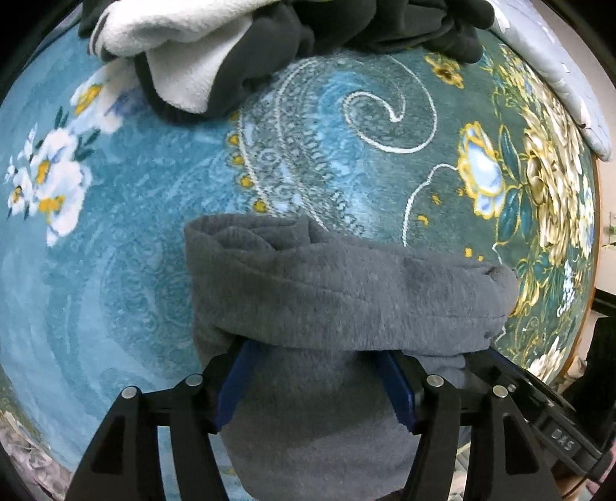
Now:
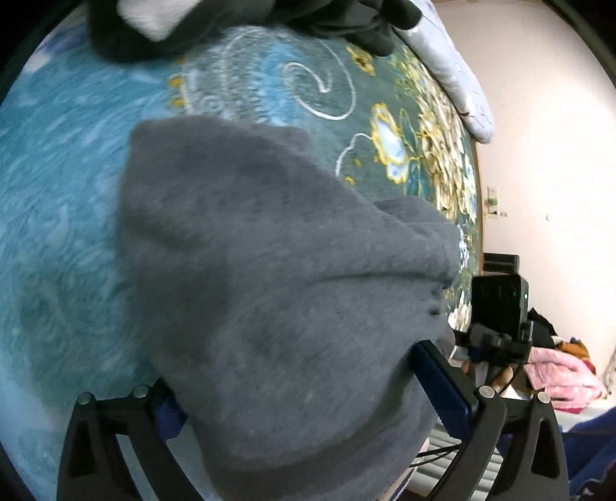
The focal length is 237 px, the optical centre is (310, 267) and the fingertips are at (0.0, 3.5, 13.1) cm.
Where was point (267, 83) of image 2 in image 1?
[326, 124]
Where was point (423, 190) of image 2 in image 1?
[522, 224]
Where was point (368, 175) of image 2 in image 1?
[448, 213]
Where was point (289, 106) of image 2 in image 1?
[351, 146]
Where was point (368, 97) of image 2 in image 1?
[455, 117]
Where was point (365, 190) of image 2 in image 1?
[442, 230]
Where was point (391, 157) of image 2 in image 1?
[482, 188]
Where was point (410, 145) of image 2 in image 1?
[510, 171]
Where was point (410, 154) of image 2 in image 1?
[509, 182]
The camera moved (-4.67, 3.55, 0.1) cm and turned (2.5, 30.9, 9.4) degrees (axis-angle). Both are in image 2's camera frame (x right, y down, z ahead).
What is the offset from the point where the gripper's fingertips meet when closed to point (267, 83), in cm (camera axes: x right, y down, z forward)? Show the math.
Match in image 1: (326, 124)
Lens distortion: too large to triangulate
Depth ≈ 11.4 cm
Right of the camera ≈ -2.7 cm
Down from the camera ≈ -11.5 cm
Offset = (right, down, depth) - fingertips = (-2.7, -11.5, 11.4) - (0.0, 3.5, 13.1) = (-2.7, -15.0, -1.7) cm
Between the fingers? no
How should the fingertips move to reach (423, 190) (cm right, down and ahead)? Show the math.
Match in image 1: (522, 224)
Lens distortion: too large to triangulate
Depth ≈ 27.2 cm
Right of the camera ≈ 14.6 cm
Down from the camera ≈ -9.9 cm
Offset = (right, down, depth) - fingertips = (14.6, -9.9, 27.2) - (0.0, 3.5, 13.1) = (14.6, -13.4, 14.1) cm
Between the fingers? no
